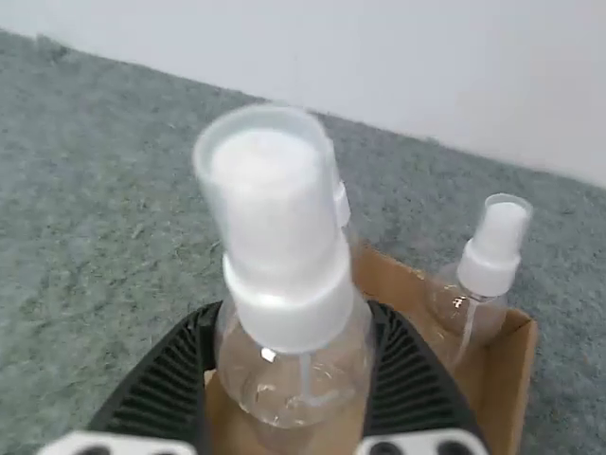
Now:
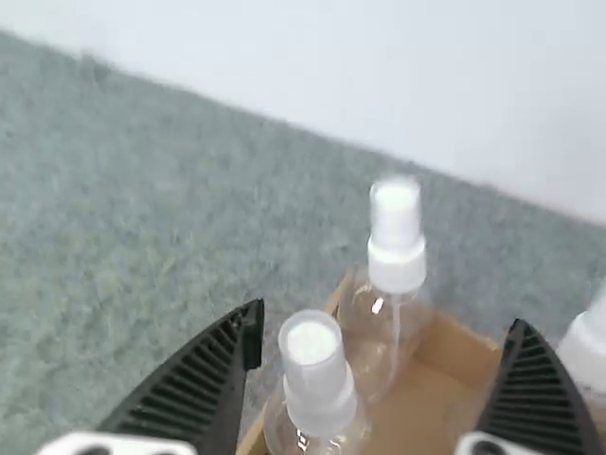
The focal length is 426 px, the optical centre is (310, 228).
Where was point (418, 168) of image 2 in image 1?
[366, 128]
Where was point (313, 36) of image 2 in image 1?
[259, 6]
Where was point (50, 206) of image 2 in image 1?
[21, 183]
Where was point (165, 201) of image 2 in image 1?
[129, 172]
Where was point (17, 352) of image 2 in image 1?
[4, 314]
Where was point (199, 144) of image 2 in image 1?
[158, 116]
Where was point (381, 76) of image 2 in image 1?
[326, 41]
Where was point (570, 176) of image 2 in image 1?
[503, 127]
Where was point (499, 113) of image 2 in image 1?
[435, 71]
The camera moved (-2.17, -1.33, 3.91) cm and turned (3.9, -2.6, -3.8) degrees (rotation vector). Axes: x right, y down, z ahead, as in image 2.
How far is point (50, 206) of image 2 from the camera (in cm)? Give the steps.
In image 1: (21, 183)
Lens distortion: small
With the camera's turn undone = (21, 183) rotated by (-3.9, 2.6, 3.8) degrees = (53, 195)
Shift in y = 195 - 206 = -11 px
Pixels from centre = 195 - 228 = -33 px
Depth = (focal length × move down - pixels from centre × move ahead) / shift = (426 × (-1.33) - (-33) × 3.91) / (-11) = (-566.58 - (-129.03)) / (-11) = -437.55 / (-11) = 39.8 cm
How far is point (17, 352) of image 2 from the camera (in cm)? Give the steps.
In image 1: (4, 314)
Lens distortion: small
With the camera's turn undone = (4, 314) rotated by (-3.9, 2.6, 3.8) degrees = (22, 322)
Shift in y = 322 - 352 = -30 px
Pixels from centre = 322 - 228 = 94 px
Depth = (focal length × move down - pixels from centre × move ahead) / shift = (426 × (-1.33) - 94 × 3.91) / (-30) = (-566.58 - 367.54) / (-30) = -934.12 / (-30) = 31.1 cm
